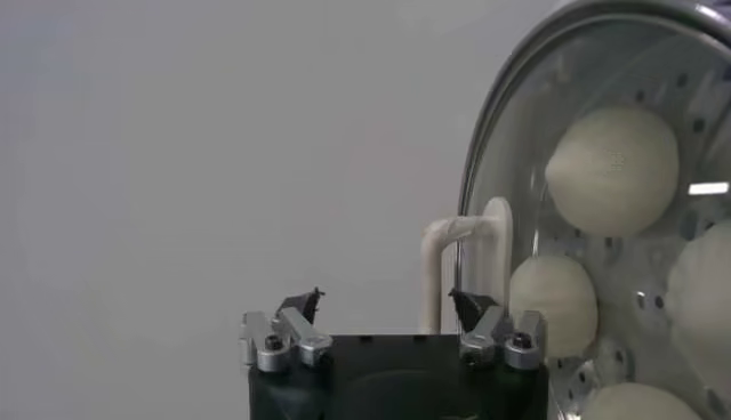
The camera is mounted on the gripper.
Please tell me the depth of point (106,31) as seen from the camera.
That's 0.437 meters.
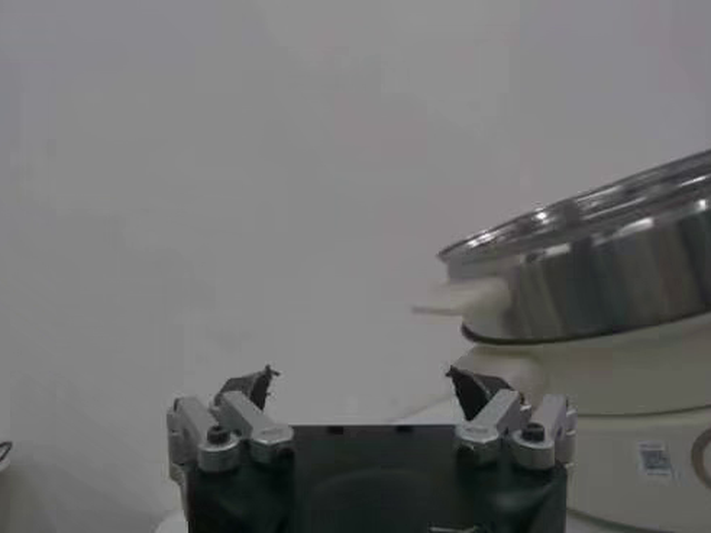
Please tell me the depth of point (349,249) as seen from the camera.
That's 0.658 meters.
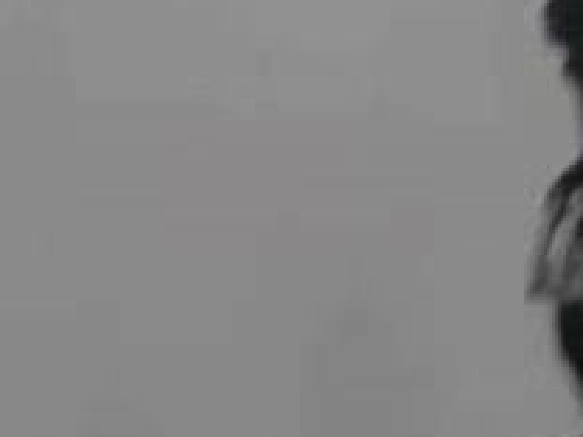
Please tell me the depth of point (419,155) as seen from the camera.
That's 0.702 meters.
